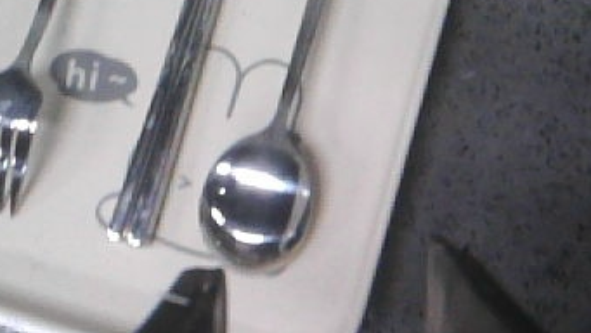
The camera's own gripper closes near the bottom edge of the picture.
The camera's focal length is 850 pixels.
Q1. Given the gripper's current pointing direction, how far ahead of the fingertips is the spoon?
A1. 6.0in.

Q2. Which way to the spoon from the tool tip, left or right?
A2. Left.

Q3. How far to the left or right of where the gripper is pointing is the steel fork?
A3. Left 4.3in.

